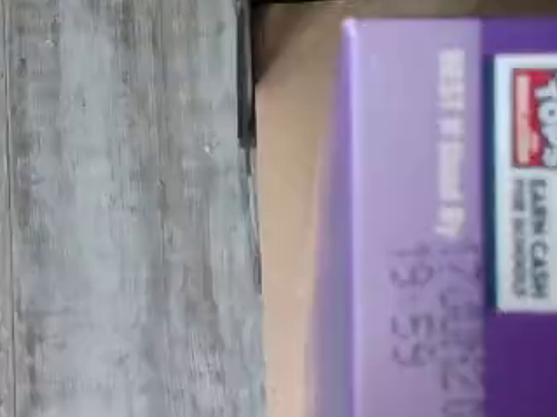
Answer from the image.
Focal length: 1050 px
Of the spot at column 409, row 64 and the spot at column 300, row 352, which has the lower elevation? The spot at column 300, row 352
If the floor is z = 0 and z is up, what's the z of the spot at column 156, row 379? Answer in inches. Approximately 0.0 inches
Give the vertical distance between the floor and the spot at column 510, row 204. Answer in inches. Approximately 10.9 inches
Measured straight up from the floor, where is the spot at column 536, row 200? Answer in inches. Approximately 10.9 inches
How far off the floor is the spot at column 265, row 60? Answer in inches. Approximately 3.0 inches
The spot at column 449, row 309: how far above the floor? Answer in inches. Approximately 10.9 inches
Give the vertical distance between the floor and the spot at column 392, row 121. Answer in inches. Approximately 10.8 inches
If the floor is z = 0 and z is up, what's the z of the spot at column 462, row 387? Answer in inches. Approximately 10.9 inches
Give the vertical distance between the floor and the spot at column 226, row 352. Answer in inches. Approximately 0.0 inches
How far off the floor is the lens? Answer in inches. Approximately 14.9 inches
